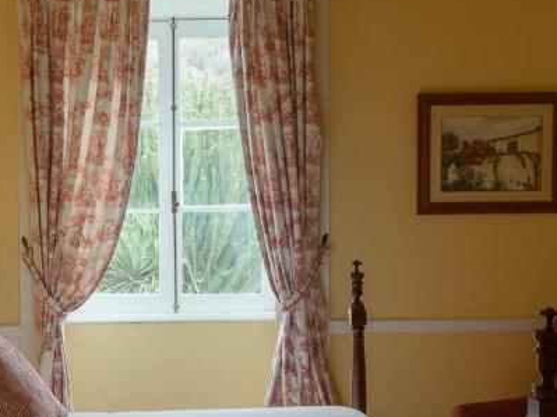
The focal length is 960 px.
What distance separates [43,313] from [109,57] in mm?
1441

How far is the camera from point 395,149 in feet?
18.2

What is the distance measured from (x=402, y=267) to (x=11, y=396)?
9.01 ft

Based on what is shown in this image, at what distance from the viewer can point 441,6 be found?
5599 mm

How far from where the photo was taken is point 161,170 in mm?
5549

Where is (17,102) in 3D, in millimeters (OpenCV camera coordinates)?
(-1448, -594, 5229)

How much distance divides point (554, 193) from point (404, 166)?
2.81 feet

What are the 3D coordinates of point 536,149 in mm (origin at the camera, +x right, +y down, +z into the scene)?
(1414, -319, 5663)

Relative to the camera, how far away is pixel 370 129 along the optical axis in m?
5.53

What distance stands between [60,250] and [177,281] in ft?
2.49

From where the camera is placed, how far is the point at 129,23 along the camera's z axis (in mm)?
5206

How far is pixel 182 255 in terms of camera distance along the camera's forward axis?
5.57 m

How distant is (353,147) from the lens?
5510 mm

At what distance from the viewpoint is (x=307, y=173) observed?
534 cm

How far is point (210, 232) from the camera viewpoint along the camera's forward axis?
5.60m

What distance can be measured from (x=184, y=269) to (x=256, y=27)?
143 centimetres

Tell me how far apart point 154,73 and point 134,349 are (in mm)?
1600

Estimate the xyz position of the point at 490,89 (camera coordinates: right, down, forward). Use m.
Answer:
(1.16, -0.66, 5.65)
